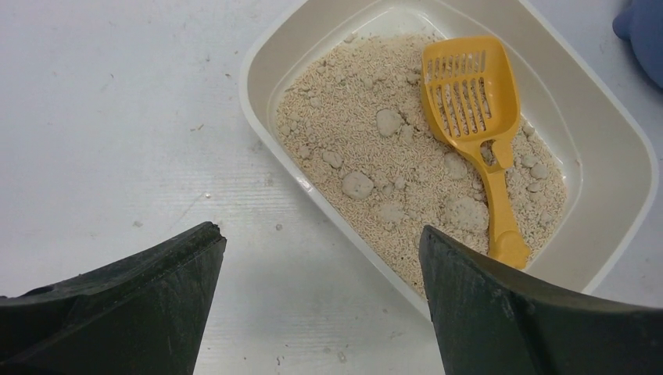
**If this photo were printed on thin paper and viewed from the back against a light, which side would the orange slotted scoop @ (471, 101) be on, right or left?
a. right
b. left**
b

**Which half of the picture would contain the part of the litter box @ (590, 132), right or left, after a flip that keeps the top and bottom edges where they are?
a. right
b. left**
b

